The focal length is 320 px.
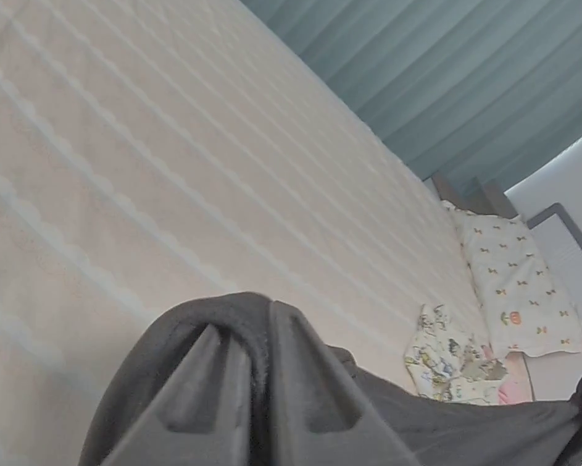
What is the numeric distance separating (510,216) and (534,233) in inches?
6.56

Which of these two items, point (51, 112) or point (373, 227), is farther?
point (373, 227)

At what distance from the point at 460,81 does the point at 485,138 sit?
0.36 meters

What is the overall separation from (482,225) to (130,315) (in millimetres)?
1419

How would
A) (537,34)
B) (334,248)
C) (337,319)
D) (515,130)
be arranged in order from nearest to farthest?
1. (337,319)
2. (334,248)
3. (537,34)
4. (515,130)

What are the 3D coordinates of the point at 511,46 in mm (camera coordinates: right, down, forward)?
(1042, -769, 1143)

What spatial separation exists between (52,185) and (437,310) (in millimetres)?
754

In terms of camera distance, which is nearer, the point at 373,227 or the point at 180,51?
the point at 180,51

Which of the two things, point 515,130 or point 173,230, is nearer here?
point 173,230

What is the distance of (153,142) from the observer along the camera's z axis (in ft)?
1.17

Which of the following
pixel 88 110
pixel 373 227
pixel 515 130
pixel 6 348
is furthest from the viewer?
pixel 515 130

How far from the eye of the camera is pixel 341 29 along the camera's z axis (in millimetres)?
1212

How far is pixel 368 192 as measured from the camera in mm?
802

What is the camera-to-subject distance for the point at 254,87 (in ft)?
2.08

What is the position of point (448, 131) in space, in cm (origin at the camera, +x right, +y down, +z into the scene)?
(81.0, -47.2, 148.6)

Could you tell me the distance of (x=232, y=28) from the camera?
72.1 cm

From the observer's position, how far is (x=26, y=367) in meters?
0.18

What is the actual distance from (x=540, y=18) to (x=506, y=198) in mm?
922

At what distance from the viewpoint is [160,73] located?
0.42 meters

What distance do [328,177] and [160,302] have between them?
0.47m

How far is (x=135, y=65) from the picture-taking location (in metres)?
0.38

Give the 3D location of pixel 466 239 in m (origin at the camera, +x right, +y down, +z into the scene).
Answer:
(0.710, 0.054, 1.253)

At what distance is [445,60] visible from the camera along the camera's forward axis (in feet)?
4.07
